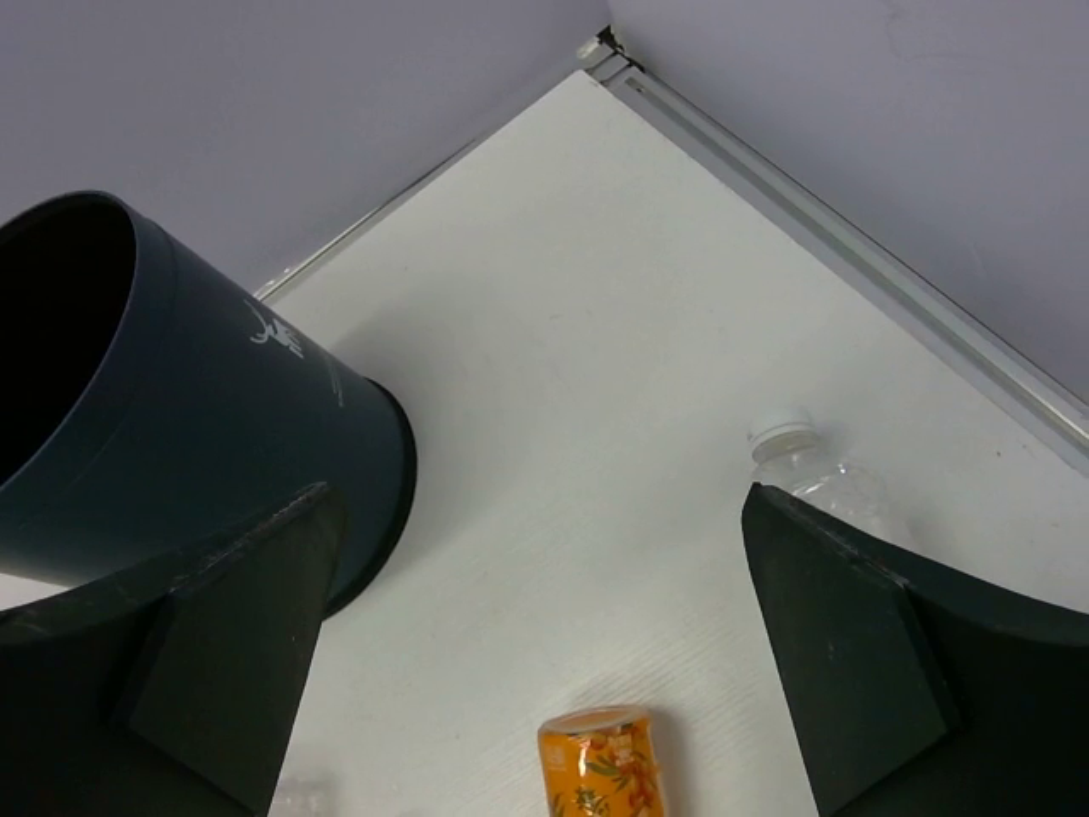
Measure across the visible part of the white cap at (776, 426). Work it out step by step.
Real size ≈ 3.8 cm
Endpoints: (747, 435), (810, 416)
Size in the image = √((810 - 747)² + (435 - 416)²) = 66 px
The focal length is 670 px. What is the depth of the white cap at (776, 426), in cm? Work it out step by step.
Depth = focal length · real size / size in the image = 670 · 3.8 / 66 = 38.6 cm
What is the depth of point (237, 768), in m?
0.101
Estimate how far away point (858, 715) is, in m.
0.095
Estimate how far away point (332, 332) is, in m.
0.646
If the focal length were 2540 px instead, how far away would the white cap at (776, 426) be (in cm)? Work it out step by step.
Depth = focal length · real size / size in the image = 2540 · 3.8 / 66 = 146.2 cm
